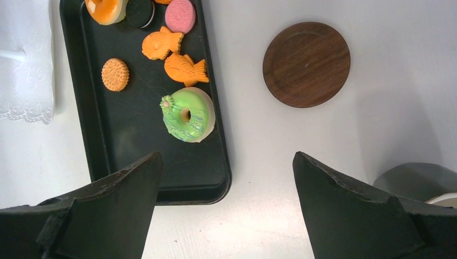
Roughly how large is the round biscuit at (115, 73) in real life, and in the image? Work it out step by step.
Actual size ≈ 4.8 cm
Edges: (115, 58), (115, 91)
Size in pixels = 91 - 58 = 33 px
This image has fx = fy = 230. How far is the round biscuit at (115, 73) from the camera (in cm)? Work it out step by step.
Distance = focal length · actual size / size in pixels = 230 · 4.8 / 33 = 33.5 cm
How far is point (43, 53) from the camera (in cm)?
39.8
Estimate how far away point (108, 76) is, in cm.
34.4
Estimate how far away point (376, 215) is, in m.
0.066
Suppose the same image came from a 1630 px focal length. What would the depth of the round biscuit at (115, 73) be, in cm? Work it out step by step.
Distance = focal length · actual size / size in pixels = 1630 · 4.8 / 33 = 237.1 cm
